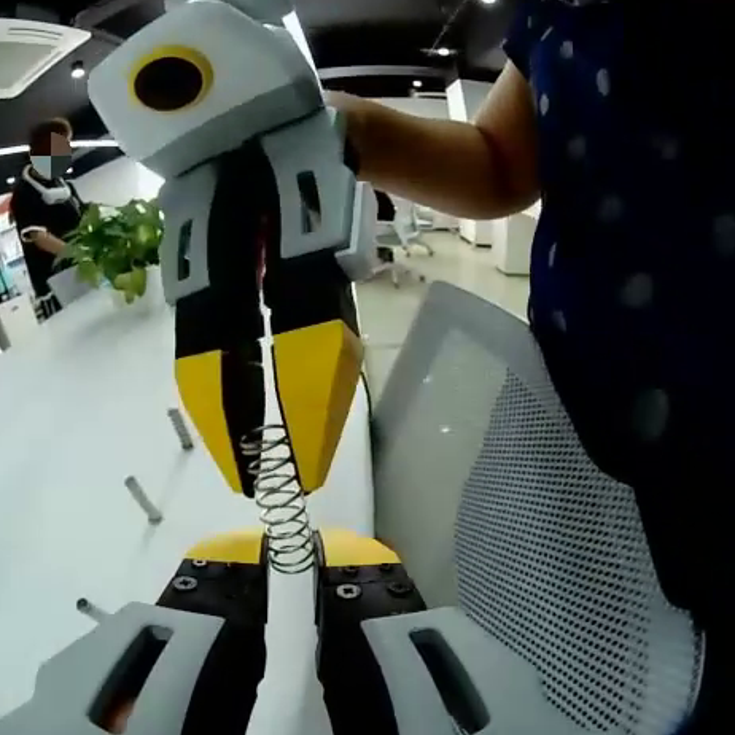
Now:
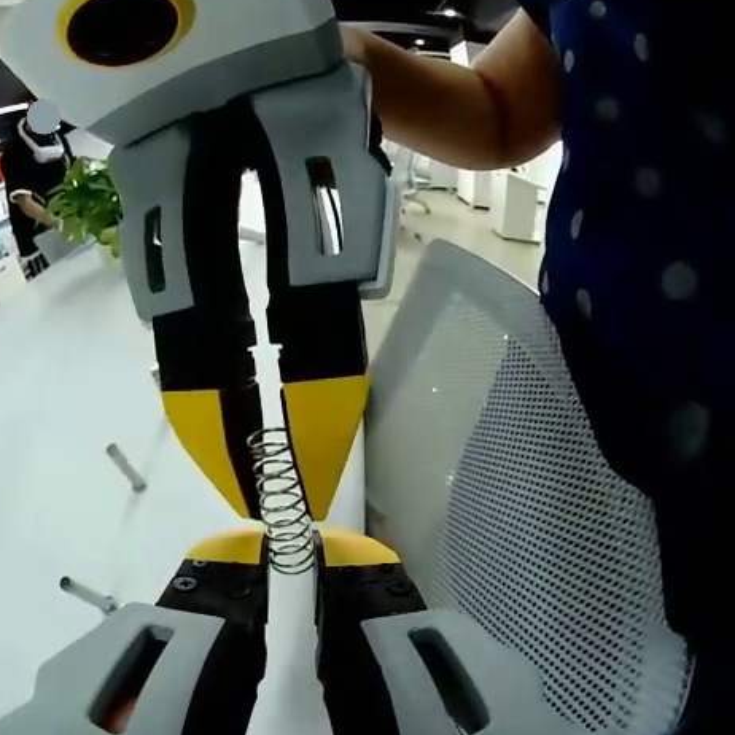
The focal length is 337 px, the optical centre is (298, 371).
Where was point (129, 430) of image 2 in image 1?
[146, 465]
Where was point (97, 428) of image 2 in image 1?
[111, 463]
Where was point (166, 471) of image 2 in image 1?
[182, 501]
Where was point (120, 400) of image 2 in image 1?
[135, 437]
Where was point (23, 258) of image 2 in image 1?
[36, 298]
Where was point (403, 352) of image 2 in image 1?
[409, 390]
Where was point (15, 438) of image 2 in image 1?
[29, 469]
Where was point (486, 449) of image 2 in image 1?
[488, 475]
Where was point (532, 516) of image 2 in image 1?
[534, 533]
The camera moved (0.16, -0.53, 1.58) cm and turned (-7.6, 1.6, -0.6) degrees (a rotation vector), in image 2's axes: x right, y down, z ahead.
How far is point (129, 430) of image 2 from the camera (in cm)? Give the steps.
In image 1: (146, 465)
Lens distortion: too large to triangulate
Depth by eye: about 33.5 cm
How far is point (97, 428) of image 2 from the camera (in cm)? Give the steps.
In image 1: (111, 463)
Lens distortion: too large to triangulate
Depth by eye: about 34.2 cm
